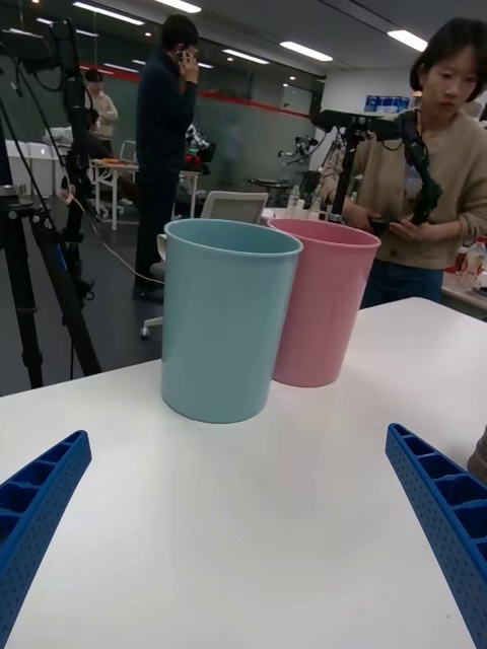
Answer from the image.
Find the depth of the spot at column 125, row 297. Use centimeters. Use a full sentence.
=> The spot at column 125, row 297 is at a depth of 272.9 cm.
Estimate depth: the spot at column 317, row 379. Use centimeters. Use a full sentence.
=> The spot at column 317, row 379 lies at roughly 57.2 cm from the camera.
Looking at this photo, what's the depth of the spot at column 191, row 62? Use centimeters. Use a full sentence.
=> The camera sees the spot at column 191, row 62 at a depth of 205.5 cm.
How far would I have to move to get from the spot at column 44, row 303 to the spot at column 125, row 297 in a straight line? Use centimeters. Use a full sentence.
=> Going straight from the spot at column 44, row 303 to the spot at column 125, row 297 covers 54.1 cm.
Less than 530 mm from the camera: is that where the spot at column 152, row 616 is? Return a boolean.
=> true
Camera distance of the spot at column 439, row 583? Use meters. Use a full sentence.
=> The distance from the camera to the spot at column 439, row 583 is 0.332 m.
